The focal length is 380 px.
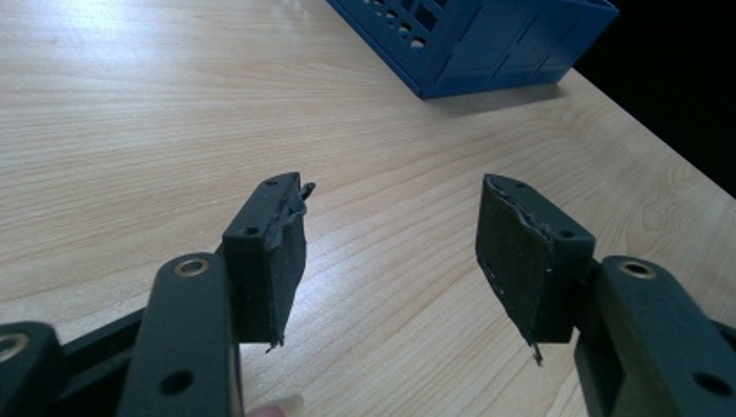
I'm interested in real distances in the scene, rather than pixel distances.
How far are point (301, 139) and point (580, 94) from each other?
39.2 cm

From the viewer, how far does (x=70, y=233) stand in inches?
5.33

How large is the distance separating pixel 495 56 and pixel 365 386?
0.897ft

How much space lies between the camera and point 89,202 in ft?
0.48

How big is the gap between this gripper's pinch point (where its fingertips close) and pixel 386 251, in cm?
7.4

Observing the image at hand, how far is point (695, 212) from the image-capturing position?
1.177 feet

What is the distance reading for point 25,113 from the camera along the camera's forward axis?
0.520ft

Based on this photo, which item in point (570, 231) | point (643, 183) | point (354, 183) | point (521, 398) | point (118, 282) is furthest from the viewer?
point (643, 183)

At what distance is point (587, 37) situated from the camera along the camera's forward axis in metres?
0.39

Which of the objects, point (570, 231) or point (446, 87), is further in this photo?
point (446, 87)

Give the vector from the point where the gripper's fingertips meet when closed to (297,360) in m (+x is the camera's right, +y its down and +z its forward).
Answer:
(-0.035, 0.048, 0.025)

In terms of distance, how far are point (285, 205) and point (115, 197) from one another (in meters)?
0.10

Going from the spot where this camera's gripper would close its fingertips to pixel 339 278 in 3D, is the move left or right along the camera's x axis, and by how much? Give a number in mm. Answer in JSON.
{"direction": "left", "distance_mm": 22}

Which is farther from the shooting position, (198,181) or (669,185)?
(669,185)

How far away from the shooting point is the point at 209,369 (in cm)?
5.2

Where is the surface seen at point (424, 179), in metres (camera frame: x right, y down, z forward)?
(0.035, -0.018, 0.232)

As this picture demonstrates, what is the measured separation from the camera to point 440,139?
269 millimetres

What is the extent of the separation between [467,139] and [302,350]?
0.665 feet

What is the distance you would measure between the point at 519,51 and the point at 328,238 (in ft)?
0.85

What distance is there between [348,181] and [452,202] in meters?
0.07

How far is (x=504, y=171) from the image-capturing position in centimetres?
27.5

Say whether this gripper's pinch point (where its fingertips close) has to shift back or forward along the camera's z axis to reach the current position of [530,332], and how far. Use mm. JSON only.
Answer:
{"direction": "back", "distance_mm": 30}

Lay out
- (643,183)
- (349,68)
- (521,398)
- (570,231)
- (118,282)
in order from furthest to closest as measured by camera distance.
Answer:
(643,183), (349,68), (521,398), (118,282), (570,231)

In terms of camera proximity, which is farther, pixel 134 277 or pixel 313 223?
pixel 313 223

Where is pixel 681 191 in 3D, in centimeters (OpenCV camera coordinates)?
(31.8, -1.7, 38.0)

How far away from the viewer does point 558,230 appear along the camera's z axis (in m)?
0.08

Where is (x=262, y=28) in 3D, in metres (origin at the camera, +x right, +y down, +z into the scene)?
(-0.076, -0.131, 0.272)
